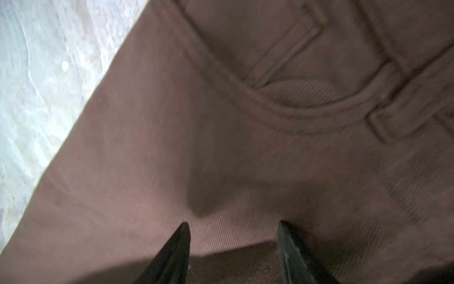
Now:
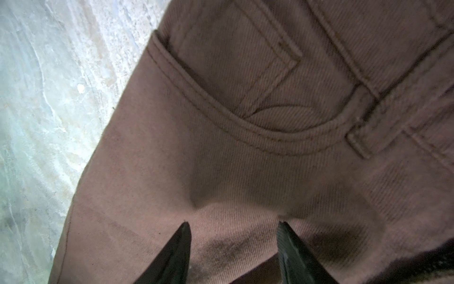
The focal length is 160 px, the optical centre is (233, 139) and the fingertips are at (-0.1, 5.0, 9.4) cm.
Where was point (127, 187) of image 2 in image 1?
[104, 161]
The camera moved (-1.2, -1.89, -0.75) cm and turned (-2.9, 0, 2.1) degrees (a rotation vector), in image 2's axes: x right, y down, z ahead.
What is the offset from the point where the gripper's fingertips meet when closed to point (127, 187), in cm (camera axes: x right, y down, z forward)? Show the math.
Match in image 1: (104, 161)
Lens distortion: small, but non-square pixels can throw off triangulation
Depth by eye ≈ 13.5 cm
Right of the camera ≈ -9.0 cm
Down from the camera ≈ 3.8 cm
Offset = (right, down, depth) − fingertips = (-9.0, 3.8, 13.5) − (-0.1, 5.0, 9.4) = (-8.9, -1.2, 4.1) cm
Is that point where the fingertips would close? no
